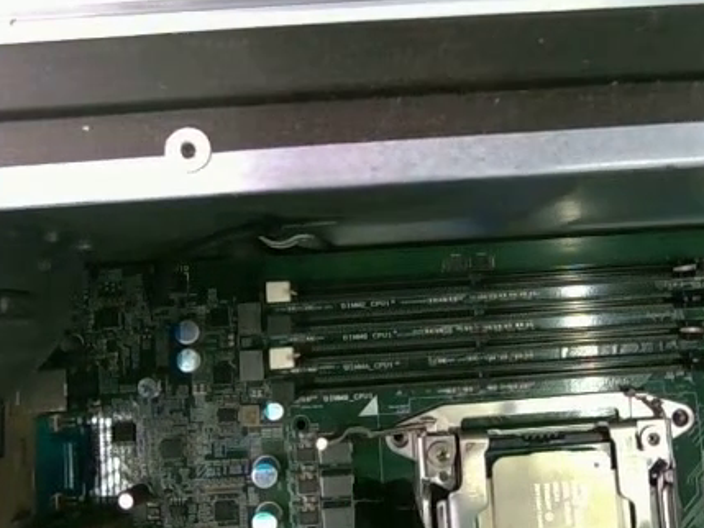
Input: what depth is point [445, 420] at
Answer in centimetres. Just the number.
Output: 21.4
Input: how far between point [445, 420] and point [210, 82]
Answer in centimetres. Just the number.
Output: 16.7
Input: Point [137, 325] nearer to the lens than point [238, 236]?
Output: no
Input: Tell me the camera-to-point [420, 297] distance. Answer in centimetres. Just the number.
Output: 21.8
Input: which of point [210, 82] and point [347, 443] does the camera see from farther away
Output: point [347, 443]
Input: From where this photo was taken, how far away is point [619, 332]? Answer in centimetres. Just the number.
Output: 21.8
